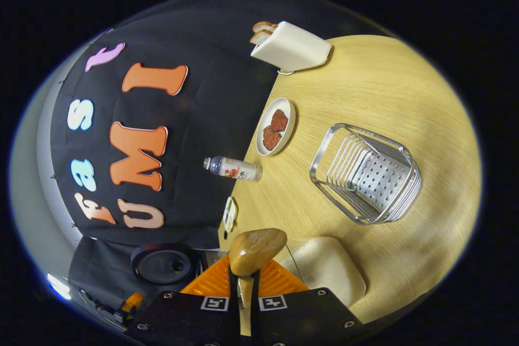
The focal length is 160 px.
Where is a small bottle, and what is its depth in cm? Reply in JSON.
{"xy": [224, 167], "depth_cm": 47.4}
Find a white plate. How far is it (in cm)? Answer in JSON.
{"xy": [282, 105], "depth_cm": 42.0}
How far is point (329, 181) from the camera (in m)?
0.249
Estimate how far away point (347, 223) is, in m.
0.194
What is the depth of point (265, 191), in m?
0.485
